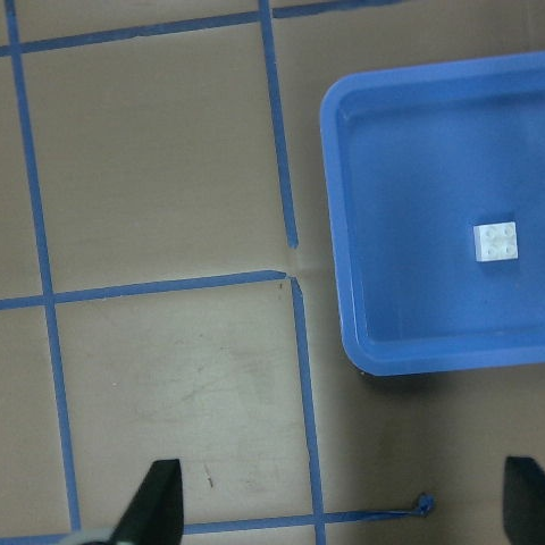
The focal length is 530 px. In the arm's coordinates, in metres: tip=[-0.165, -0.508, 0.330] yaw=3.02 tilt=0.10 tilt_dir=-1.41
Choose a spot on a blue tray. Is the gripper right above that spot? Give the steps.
Blue tray: pixel (439, 150)
Going straight down, the gripper lands at: (331, 329)
Gap right in the image ≈ 0.104 m
Gap up in the image ≈ 0.167 m
Image right, in the arm's axes = (cos(yaw), sin(yaw)) = (cos(3.02), sin(3.02)) = (-0.993, 0.121)
Image up, in the arm's axes = (-sin(yaw), cos(yaw)) = (-0.121, -0.993)
Move = gap right * image right + gap up * image up = 0.104 * (-0.993, 0.121) + 0.167 * (-0.121, -0.993) = (-0.123, -0.153) m
New position = tip + move = (-0.165, -0.508) + (-0.123, -0.153) = (-0.288, -0.661) m
Distance to move = sqrt((-0.123)^2 + (-0.153)^2) = 0.196 m
Lined up (within 0.02 m)? 0.196 >= 0.02, so no
